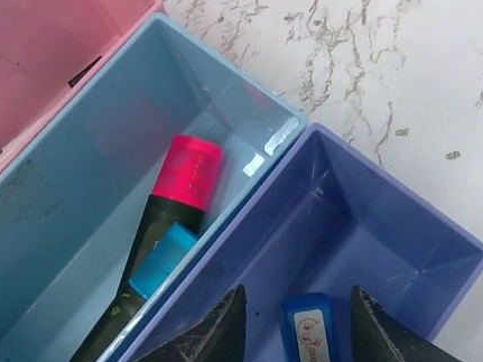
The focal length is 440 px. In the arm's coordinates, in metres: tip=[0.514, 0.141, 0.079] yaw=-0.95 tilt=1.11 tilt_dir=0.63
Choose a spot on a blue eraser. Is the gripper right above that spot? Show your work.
Blue eraser: at (307, 318)
Going straight down, the gripper lands at: (298, 305)
Offset right in the picture ≈ 0.003 m
Offset up in the picture ≈ -0.005 m
Picture right, in the arm's axes = (cos(yaw), sin(yaw)) = (cos(-0.95), sin(-0.95)) = (0.582, -0.813)
Picture up, in the arm's axes = (-sin(yaw), cos(yaw)) = (0.813, 0.582)
Move = offset right × picture right + offset up × picture up = 0.003 × (0.582, -0.813) + (-0.005) × (0.813, 0.582) = (-0.002, -0.005) m
Goal = tip + move = (0.514, 0.141) + (-0.002, -0.005) = (0.512, 0.136) m
Distance to move = √((-0.002)² + (-0.005)²) = 0.005 m
Lined up (within 0.02 m)? 0.005 < 0.02, so yes
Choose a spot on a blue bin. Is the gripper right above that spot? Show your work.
Blue bin: at (330, 224)
Going straight down, the gripper lands at: (298, 305)
Offset right in the picture ≈ 0.014 m
Offset up in the picture ≈ 0.044 m
Picture right, in the arm's axes = (cos(yaw), sin(yaw)) = (cos(-0.95), sin(-0.95)) = (0.582, -0.813)
Picture up, in the arm's axes = (-sin(yaw), cos(yaw)) = (0.813, 0.582)
Move = offset right × picture right + offset up × picture up = 0.014 × (0.582, -0.813) + 0.044 × (0.813, 0.582) = (0.044, 0.014) m
Goal = tip + move = (0.514, 0.141) + (0.044, 0.014) = (0.558, 0.155) m
Distance to move = √(0.044² + 0.014²) = 0.046 m
Lined up (within 0.02 m)? 0.046 ≥ 0.02, so no
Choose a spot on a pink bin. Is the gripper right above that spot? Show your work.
Pink bin: at (26, 30)
Going straight down, the gripper lands at: (298, 305)
Offset right in the picture ≈ -0.126 m
Offset up in the picture ≈ 0.130 m
Picture right, in the arm's axes = (cos(yaw), sin(yaw)) = (cos(-0.95), sin(-0.95)) = (0.582, -0.813)
Picture up, in the arm's axes = (-sin(yaw), cos(yaw)) = (0.813, 0.582)
Move = offset right × picture right + offset up × picture up = -0.126 × (0.582, -0.813) + 0.130 × (0.813, 0.582) = (0.032, 0.178) m
Goal = tip + move = (0.514, 0.141) + (0.032, 0.178) = (0.546, 0.319) m
Distance to move = √(0.032² + 0.178²) = 0.181 m
Lined up (within 0.02 m)? 0.181 ≥ 0.02, so no
